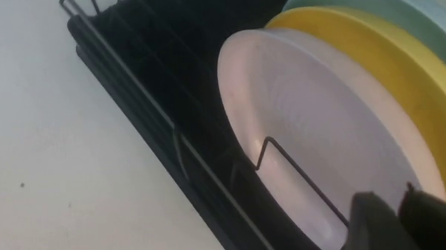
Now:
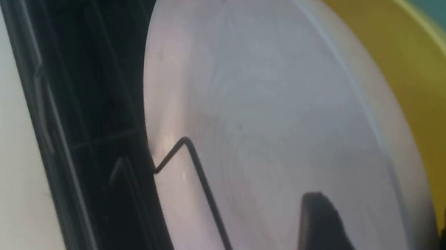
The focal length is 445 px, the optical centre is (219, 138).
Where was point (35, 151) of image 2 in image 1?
[173, 188]
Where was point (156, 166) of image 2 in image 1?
[256, 164]
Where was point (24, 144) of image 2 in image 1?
[164, 185]
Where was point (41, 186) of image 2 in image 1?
[186, 208]
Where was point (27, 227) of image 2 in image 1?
[188, 238]
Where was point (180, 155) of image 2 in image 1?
[268, 150]
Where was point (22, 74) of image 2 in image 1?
[145, 141]
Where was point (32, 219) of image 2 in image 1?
[189, 231]
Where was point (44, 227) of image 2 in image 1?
[199, 234]
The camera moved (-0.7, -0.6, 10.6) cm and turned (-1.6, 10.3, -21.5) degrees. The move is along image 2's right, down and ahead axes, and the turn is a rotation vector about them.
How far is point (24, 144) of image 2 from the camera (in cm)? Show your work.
In image 1: (164, 185)
Lens distortion: small
With the camera's turn undone = (164, 185) rotated by (1.6, -10.3, 21.5) degrees = (70, 135)
Disparity in x = 70 - 24 = 46 px
Pixels from centre = 70 - 219 = -149 px
Depth = (focal length × move right - pixels from centre × move ahead) / disparity = (445 × (-0.7) - (-149) × 10.6) / 46 = (-311.5 - (-1579.4)) / 46 = 1267.9 / 46 = 27.6 cm
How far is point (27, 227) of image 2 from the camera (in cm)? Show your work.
In image 1: (188, 238)
Lens distortion: small
With the camera's turn undone = (188, 238) rotated by (1.6, -10.3, 21.5) degrees = (74, 195)
Disparity in x = 74 - 27 = 47 px
Pixels from centre = 74 - 219 = -145 px
Depth = (focal length × move right - pixels from centre × move ahead) / disparity = (445 × (-0.7) - (-145) × 10.6) / 47 = (-311.5 - (-1537)) / 47 = 1225.5 / 47 = 26.1 cm
